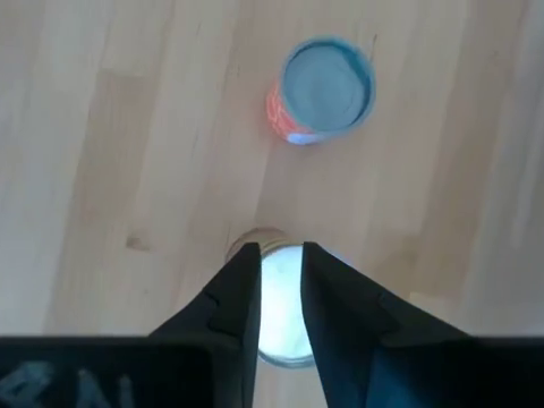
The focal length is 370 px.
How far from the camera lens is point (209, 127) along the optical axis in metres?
0.282

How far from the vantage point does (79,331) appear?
0.267m

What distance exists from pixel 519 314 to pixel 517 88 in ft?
0.647

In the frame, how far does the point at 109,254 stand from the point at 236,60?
7.15 inches

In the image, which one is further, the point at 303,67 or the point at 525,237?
the point at 525,237

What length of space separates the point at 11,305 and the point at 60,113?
0.494 feet

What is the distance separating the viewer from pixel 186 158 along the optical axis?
0.915ft

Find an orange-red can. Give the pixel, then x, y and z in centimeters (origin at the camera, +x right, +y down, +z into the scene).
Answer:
(325, 91), at (3.5, -7.5, 24.6)

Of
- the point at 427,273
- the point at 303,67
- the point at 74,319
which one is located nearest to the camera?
the point at 303,67

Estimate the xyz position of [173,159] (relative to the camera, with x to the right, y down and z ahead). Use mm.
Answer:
(-77, -35, 277)

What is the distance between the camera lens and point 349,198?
0.306m

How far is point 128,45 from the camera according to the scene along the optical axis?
268mm

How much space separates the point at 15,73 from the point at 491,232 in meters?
0.409

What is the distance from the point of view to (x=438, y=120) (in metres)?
0.319

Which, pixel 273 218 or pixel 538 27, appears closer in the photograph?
pixel 273 218

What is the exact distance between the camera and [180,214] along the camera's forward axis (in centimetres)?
27.9

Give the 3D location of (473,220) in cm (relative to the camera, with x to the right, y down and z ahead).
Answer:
(17.2, 1.4, 32.8)

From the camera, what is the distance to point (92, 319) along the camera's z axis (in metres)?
0.269
